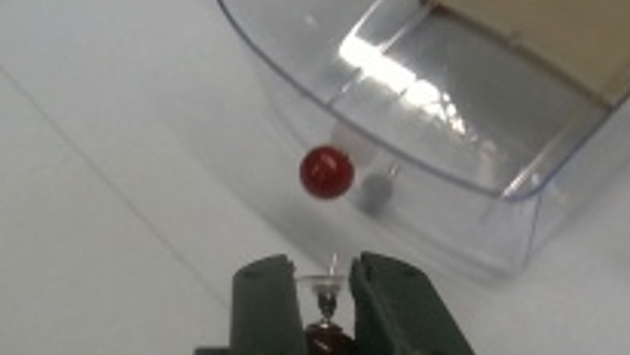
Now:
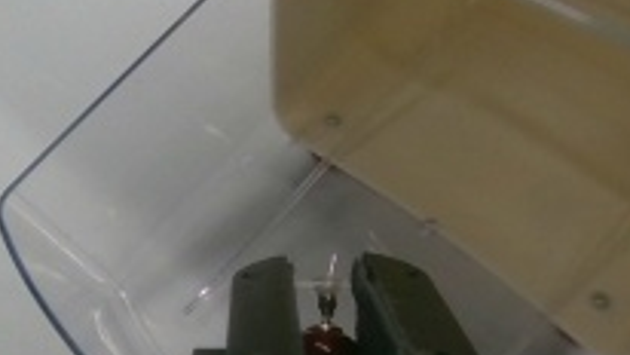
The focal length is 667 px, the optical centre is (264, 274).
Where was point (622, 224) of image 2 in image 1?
out of view
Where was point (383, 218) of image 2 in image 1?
[477, 48]
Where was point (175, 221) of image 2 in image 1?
[315, 53]
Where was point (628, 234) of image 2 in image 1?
out of view
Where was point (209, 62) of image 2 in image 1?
out of view
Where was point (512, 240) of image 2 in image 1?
[579, 49]
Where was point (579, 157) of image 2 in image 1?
out of view
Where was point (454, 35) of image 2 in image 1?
out of view
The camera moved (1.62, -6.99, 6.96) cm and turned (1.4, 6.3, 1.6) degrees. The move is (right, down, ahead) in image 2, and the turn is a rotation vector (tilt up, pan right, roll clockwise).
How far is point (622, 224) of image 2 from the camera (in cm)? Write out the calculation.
In image 1: out of view, so can't triangulate
Estimated depth ≈ 18.7 cm
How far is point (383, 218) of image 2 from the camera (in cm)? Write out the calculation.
In image 1: (477, 48)
Lens distortion: small
Corrected for the turn = (477, 48) rotated by (-1.4, -6.3, -1.6) degrees = (391, 67)
Shift in y = 67 − 218 = -151 px
Pixels from centre = 67 − 274 = -207 px
Depth = (focal length × move down − pixels from centre × move ahead) / shift = (667 × (-6.99) − (-207) × 6.96) / (-151) = (-4662.33 − (-1440.72)) / (-151) = -3221.61 / (-151) = 21.3 cm
